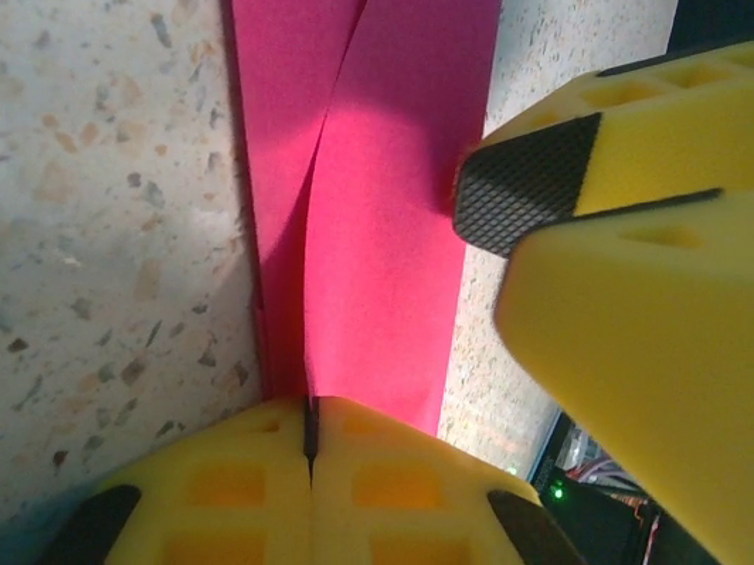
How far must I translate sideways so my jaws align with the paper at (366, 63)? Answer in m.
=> 0.008 m to the right
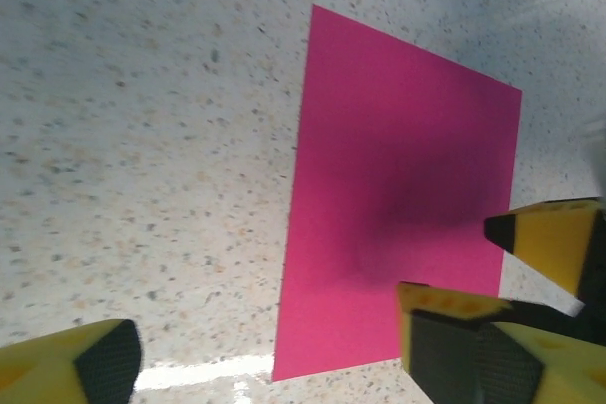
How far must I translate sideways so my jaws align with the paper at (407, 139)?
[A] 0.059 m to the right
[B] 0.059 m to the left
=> A
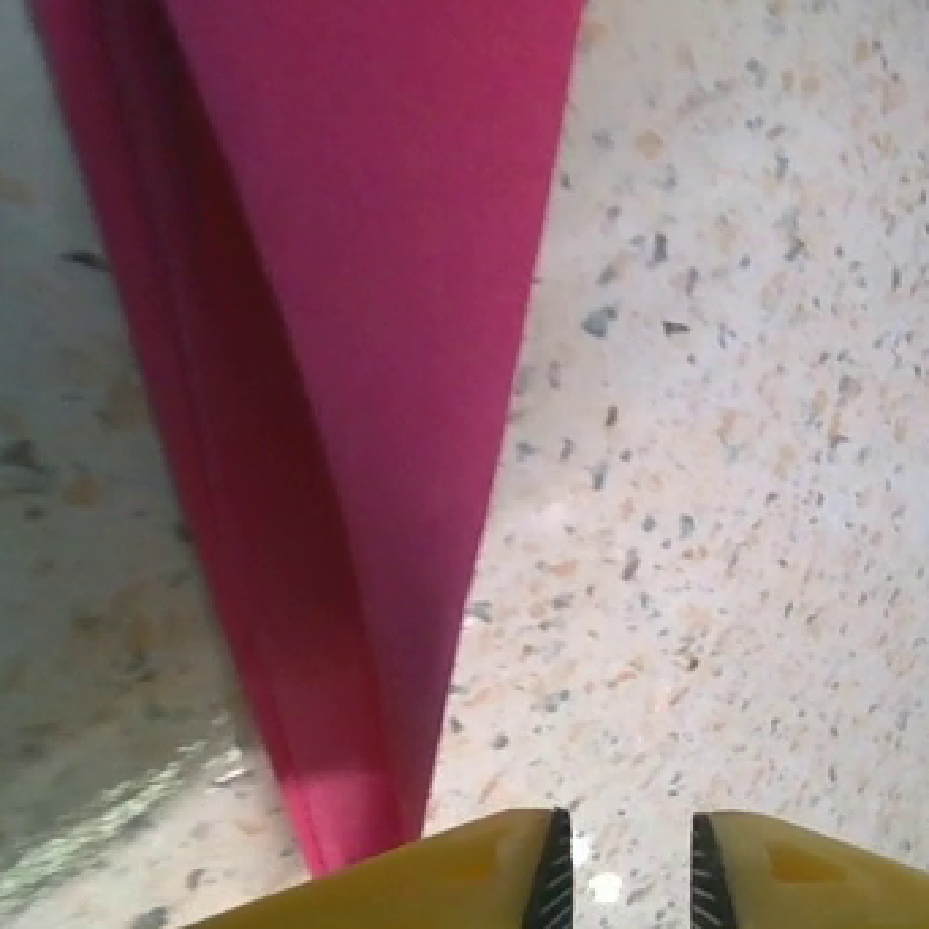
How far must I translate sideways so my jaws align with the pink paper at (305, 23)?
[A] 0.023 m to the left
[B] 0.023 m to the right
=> A
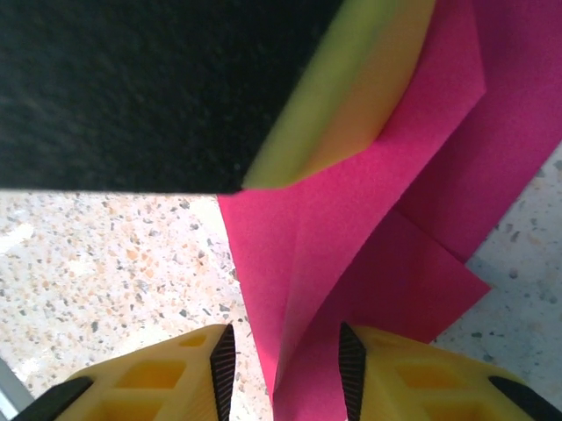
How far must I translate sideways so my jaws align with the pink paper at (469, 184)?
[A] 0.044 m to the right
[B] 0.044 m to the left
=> A
